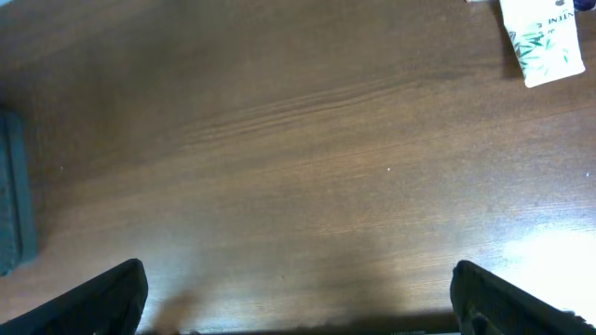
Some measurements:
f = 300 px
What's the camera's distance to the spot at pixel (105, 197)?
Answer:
~571 millimeters.
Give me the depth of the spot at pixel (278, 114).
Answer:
~472 millimeters.
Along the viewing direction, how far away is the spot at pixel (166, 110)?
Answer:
~535 millimeters.
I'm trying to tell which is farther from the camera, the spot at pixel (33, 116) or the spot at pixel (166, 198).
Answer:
The spot at pixel (33, 116).
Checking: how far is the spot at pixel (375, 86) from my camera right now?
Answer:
~430 millimeters.
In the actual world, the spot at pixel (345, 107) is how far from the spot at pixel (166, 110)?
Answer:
~317 millimeters.
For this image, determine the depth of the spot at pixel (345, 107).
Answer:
~442 millimeters.
